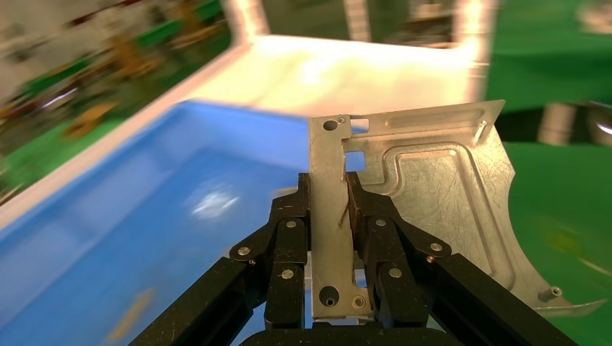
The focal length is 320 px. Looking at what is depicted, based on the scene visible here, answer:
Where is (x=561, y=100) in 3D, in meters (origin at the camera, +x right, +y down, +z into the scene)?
(0.797, -0.240, 0.972)

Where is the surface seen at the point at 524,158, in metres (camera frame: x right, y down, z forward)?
(0.454, -0.039, 0.650)

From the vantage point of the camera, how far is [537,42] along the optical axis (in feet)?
3.141

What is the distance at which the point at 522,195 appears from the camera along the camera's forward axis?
0.580 m

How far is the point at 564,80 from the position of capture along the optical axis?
37.09 inches

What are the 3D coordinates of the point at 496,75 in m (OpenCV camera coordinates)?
(0.616, -0.330, 1.009)

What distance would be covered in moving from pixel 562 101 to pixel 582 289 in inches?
30.84

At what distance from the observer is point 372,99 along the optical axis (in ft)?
1.631

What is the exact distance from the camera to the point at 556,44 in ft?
3.033

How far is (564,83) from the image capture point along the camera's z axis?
94.5 cm

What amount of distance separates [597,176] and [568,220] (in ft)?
0.423

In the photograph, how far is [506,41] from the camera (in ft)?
3.293

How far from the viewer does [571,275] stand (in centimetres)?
45.5

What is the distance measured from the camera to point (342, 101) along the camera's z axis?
515mm

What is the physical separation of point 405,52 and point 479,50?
5.00 inches

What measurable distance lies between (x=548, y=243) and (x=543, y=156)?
0.734ft

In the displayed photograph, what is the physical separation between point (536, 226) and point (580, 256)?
72 millimetres

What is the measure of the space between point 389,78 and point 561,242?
1.253 ft
